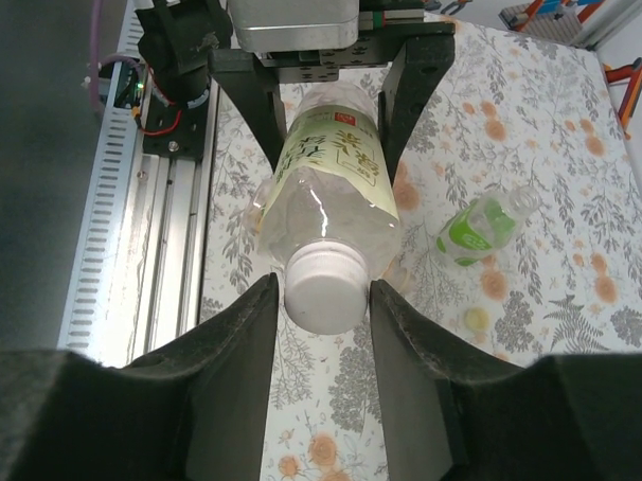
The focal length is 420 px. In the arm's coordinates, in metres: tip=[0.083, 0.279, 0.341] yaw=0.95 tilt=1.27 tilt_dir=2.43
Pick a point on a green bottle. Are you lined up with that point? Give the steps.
Green bottle: at (477, 227)
Where the gripper would land, going straight down: (323, 287)
Gap right in the image ≈ 0.239 m
Gap up in the image ≈ 0.147 m
Image right, in the arm's axes = (cos(yaw), sin(yaw)) = (cos(0.95), sin(0.95)) = (0.582, 0.813)
Image up, in the arm's axes = (-sin(yaw), cos(yaw)) = (-0.813, 0.582)
Move = gap right × image right + gap up × image up = 0.239 × (0.582, 0.813) + 0.147 × (-0.813, 0.582) = (0.020, 0.280) m
Goal = tip + move = (0.083, 0.279) + (0.020, 0.280) = (0.103, 0.559) m
Length of the move = √(0.020² + 0.280²) = 0.281 m
Lined up (within 0.02 m)? 0.281 ≥ 0.02, so no
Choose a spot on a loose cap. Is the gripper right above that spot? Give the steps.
Loose cap: at (477, 319)
Where the gripper would land, going straight down: (323, 287)
Gap right in the image ≈ 0.297 m
Gap up in the image ≈ 0.065 m, after correcting for the viewing angle (in raw pixels, the point is below the landing spot)
Image right, in the arm's axes = (cos(yaw), sin(yaw)) = (cos(0.95), sin(0.95)) = (0.582, 0.813)
Image up, in the arm's axes = (-sin(yaw), cos(yaw)) = (-0.813, 0.582)
Move = gap right × image right + gap up × image up = 0.297 × (0.582, 0.813) + 0.065 × (-0.813, 0.582) = (0.120, 0.279) m
Goal = tip + move = (0.083, 0.279) + (0.120, 0.279) = (0.203, 0.558) m
Length of the move = √(0.120² + 0.279²) = 0.304 m
Lined up (within 0.02 m)? 0.304 ≥ 0.02, so no
